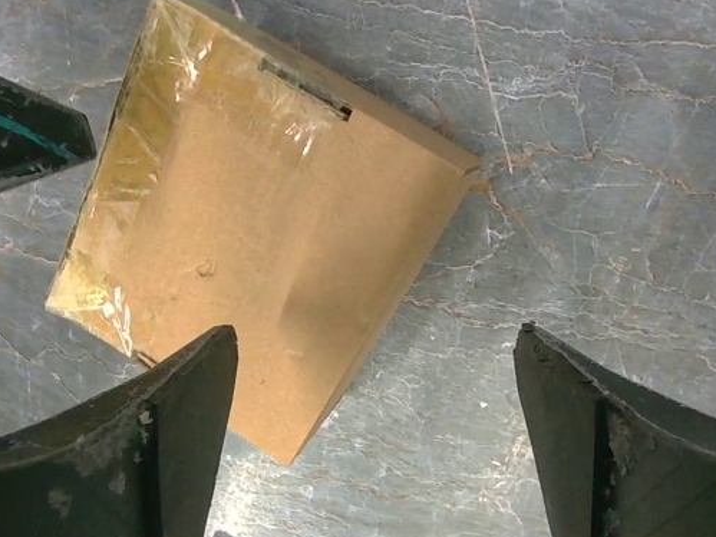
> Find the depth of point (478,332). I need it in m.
0.22 m.
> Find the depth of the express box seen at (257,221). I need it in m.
0.17 m.
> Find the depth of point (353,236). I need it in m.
0.16 m.
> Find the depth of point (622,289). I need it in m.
0.20 m.
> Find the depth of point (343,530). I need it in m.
0.25 m.
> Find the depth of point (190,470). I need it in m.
0.11 m.
